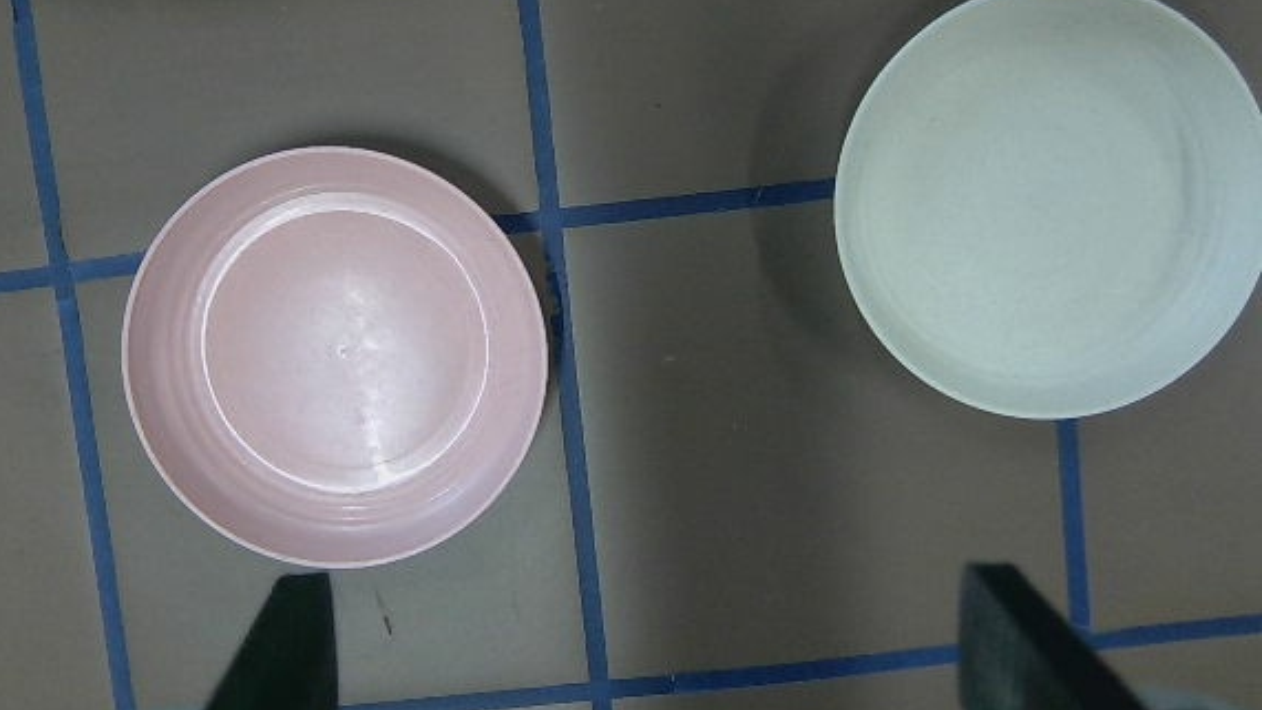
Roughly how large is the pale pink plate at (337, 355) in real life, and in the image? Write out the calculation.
True size ≈ 20.3 cm
Edge pixels: (239, 167), (429, 547)
Size in pixels = √((429 - 239)² + (547 - 167)²) = 425 px
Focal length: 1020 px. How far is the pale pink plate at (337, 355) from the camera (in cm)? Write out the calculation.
Depth = focal length × true size / size in pixels = 1020 × 20.3 / 425 = 48.7 cm
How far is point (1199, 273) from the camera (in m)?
0.482
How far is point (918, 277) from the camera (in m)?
0.489
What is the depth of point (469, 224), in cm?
48.9
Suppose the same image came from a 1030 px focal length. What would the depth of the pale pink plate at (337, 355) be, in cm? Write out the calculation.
Depth = focal length × true size / size in pixels = 1030 × 20.3 / 425 = 49.2 cm
